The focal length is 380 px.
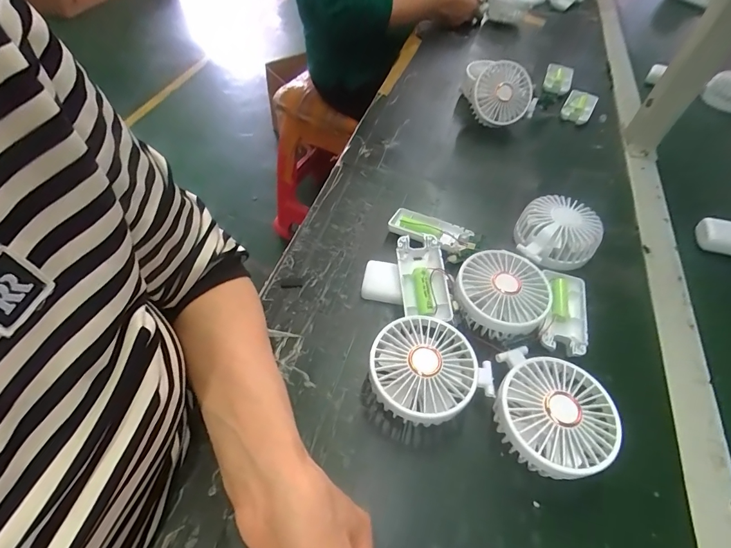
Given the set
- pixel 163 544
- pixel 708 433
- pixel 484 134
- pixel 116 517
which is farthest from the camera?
pixel 484 134

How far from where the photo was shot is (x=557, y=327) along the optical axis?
37.2 cm

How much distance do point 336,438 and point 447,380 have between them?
0.332 feet

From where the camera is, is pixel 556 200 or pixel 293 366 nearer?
pixel 293 366

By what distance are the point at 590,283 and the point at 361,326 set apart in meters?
0.26

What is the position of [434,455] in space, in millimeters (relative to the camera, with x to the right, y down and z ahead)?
(56, 147, 309)

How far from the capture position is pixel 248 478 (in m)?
0.23

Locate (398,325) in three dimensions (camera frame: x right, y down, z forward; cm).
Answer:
(2.8, 4.4, 32.8)

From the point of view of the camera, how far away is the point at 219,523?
0.27 m

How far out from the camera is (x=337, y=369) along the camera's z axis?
0.34 meters

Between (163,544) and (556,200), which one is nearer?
(163,544)

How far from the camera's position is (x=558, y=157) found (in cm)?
58.0

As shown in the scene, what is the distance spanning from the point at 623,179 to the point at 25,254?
63.4cm

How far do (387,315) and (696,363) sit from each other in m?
0.30

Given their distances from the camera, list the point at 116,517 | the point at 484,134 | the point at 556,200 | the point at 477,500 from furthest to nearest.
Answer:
1. the point at 484,134
2. the point at 556,200
3. the point at 477,500
4. the point at 116,517

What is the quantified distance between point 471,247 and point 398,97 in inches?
14.64

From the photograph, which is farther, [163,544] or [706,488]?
[706,488]

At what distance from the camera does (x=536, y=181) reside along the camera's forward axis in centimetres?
53.4

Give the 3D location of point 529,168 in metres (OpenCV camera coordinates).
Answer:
(0.240, -0.154, 0.558)

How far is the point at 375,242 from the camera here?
44.3 centimetres

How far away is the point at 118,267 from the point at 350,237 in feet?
0.90

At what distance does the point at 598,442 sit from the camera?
278mm

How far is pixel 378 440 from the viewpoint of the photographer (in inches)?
12.34
